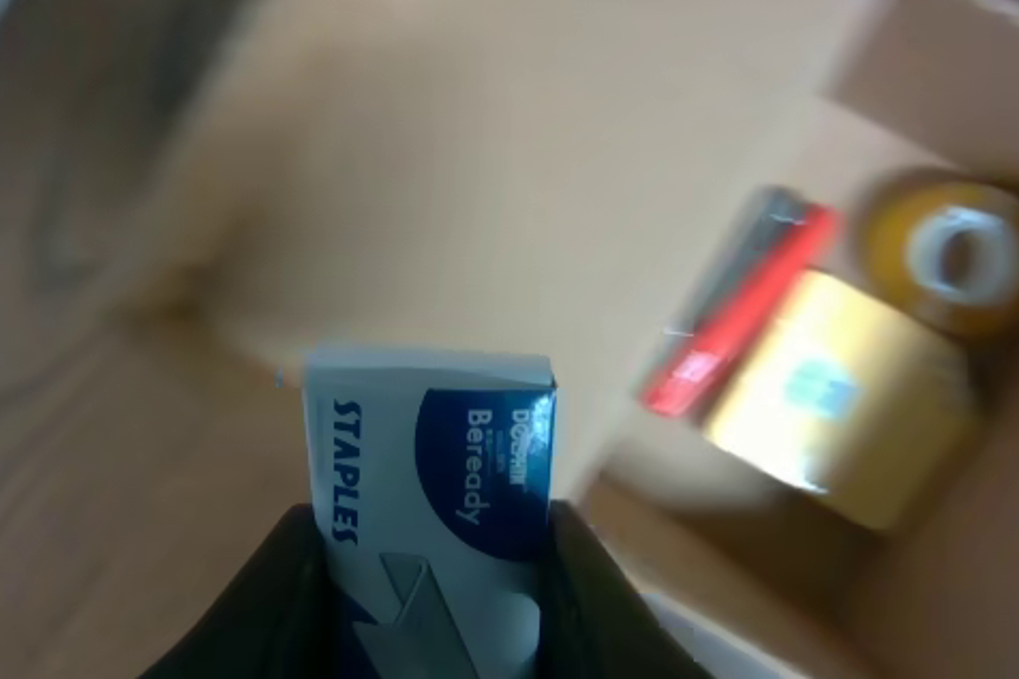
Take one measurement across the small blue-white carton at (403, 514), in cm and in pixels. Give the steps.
Physical size ≈ 2.6 cm
Endpoints: (315, 514), (546, 514)
Size in pixels = 546 - 315 = 231 px
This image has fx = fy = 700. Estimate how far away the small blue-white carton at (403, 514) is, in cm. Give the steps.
Depth = focal length * physical size / size in pixels = 700 * 2.6 / 231 = 7.9 cm
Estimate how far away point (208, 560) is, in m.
0.326
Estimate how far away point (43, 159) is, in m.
0.335
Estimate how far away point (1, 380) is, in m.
0.341
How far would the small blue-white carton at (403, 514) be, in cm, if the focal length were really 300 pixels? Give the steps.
Depth = focal length * physical size / size in pixels = 300 * 2.6 / 231 = 3.4 cm
